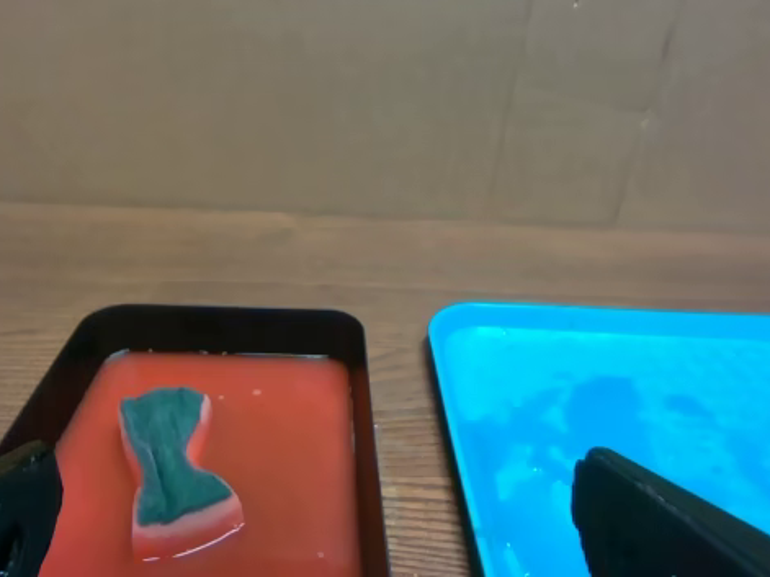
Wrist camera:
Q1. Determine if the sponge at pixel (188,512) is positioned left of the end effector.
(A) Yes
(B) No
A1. (A)

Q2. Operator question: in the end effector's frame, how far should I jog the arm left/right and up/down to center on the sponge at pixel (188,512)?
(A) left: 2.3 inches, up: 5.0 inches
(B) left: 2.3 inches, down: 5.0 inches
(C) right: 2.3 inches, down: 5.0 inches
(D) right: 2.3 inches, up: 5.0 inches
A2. (B)

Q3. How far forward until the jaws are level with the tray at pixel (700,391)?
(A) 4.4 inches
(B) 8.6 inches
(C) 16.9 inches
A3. (B)

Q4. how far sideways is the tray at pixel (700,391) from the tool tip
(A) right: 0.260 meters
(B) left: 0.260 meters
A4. (A)

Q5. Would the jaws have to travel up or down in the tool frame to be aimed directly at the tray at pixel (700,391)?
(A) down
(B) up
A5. (A)

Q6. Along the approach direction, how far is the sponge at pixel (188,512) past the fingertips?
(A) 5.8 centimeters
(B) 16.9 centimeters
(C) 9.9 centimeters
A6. (C)

